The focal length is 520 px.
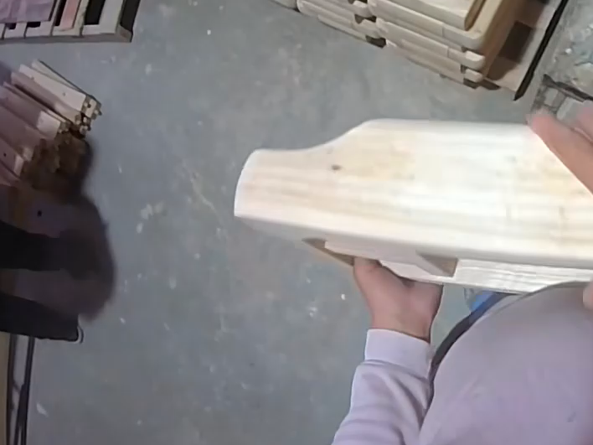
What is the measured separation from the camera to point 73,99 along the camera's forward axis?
5.531ft

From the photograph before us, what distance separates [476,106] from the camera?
4.270ft

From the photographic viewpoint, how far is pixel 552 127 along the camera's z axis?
0.298 m

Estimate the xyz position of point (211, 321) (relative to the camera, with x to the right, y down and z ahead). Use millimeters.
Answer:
(-263, 296, 1505)

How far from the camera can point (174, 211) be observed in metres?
1.560

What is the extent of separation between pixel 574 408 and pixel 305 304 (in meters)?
1.192

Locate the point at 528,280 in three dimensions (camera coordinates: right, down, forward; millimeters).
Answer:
(232, 67, 490)

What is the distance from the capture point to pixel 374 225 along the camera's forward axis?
36.7cm

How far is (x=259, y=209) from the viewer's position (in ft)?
1.400

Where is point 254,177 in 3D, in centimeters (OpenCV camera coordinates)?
(-3.5, -3.6, 43.9)

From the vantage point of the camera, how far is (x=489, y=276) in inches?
20.26

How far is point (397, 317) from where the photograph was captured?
0.523 metres

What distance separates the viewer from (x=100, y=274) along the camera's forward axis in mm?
1659
